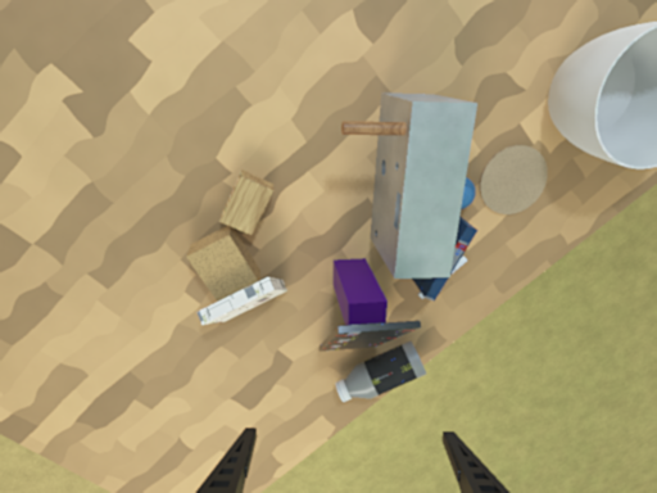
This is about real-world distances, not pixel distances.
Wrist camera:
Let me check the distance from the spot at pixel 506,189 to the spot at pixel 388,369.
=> 29 centimeters
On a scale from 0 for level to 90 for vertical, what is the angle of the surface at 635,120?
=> 74 deg
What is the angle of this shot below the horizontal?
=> 66 deg
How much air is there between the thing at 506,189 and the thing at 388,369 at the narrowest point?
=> 22 centimeters
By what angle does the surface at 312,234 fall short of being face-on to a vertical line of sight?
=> 0 deg
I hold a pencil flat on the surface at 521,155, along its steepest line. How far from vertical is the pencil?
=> 90 deg
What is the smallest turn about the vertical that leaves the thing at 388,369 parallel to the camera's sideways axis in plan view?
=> 24 deg
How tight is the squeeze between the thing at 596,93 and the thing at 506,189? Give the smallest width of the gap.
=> 3 centimeters
